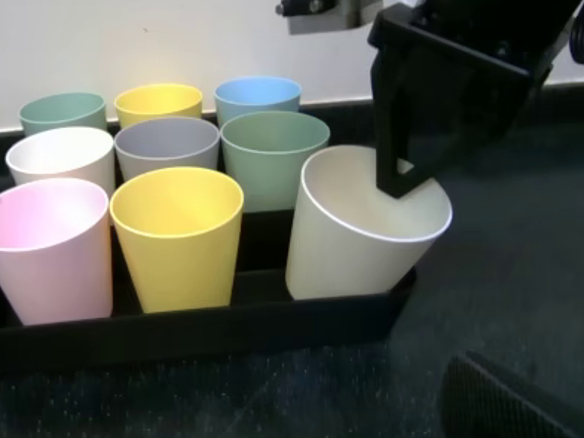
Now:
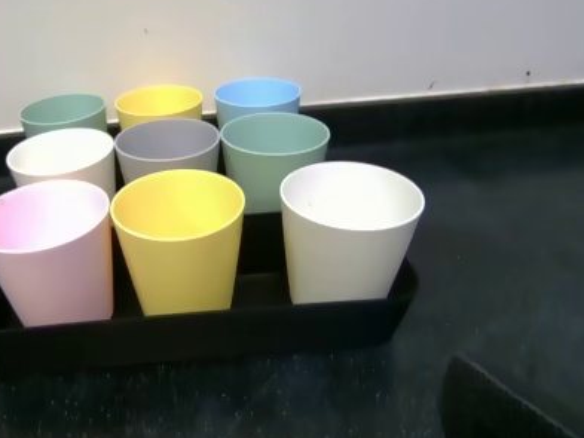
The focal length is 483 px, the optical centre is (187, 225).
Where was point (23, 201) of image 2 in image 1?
[21, 199]
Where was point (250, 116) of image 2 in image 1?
[250, 114]
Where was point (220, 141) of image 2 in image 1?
[220, 140]
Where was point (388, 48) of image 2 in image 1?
hidden
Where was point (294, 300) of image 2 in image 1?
[295, 296]
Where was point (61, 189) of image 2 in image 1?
[60, 187]
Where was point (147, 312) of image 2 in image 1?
[147, 310]
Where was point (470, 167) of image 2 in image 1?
[470, 165]
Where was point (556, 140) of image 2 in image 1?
[556, 139]
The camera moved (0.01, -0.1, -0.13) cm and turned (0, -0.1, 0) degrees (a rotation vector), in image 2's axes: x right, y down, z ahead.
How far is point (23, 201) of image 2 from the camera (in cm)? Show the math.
In image 1: (21, 199)
Lens distortion: small
Without the rotation = (21, 199) rotated by (0, 0.1, 0) degrees = (22, 199)
Disparity in y = 199 - 201 = -2 px, too small to triangulate
Depth ≈ 31.1 cm
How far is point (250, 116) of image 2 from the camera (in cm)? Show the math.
In image 1: (250, 114)
Lens distortion: small
Without the rotation = (250, 114) rotated by (0, 0.1, 0) degrees = (251, 114)
Disparity in y = 114 - 116 = -2 px, too small to triangulate
Depth ≈ 41.5 cm
